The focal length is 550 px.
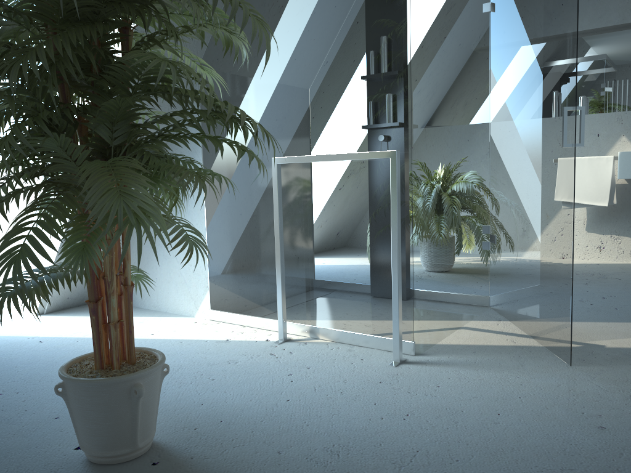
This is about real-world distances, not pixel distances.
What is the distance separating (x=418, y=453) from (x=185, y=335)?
60.9 inches

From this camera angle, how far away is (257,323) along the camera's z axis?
281 cm

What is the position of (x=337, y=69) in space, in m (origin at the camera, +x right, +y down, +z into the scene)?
(0.10, -0.73, 2.39)

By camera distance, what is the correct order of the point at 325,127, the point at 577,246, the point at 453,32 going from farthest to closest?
the point at 577,246 → the point at 453,32 → the point at 325,127

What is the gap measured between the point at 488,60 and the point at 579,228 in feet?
7.59

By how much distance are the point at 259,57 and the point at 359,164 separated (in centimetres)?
76

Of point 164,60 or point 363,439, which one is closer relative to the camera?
point 164,60

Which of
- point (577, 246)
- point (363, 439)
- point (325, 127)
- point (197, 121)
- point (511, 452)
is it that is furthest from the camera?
point (577, 246)

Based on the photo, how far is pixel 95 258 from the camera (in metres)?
1.30

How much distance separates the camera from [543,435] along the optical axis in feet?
5.19

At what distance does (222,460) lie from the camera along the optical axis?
1.50m

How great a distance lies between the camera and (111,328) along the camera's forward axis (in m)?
1.49

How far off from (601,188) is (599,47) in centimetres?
121

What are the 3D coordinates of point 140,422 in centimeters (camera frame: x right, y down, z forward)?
(-48, 51, 150)

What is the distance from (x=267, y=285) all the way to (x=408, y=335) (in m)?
0.79

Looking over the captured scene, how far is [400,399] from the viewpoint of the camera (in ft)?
6.14

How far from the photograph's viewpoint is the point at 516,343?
2.44 meters

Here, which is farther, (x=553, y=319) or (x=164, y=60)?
(x=553, y=319)

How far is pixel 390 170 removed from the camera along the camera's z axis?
2.15m

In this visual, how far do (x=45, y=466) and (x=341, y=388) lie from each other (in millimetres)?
969

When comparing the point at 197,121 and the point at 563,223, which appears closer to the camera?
the point at 197,121

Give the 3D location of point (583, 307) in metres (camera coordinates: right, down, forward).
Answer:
(1.49, 0.40, 3.05)

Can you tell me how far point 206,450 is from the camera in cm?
155
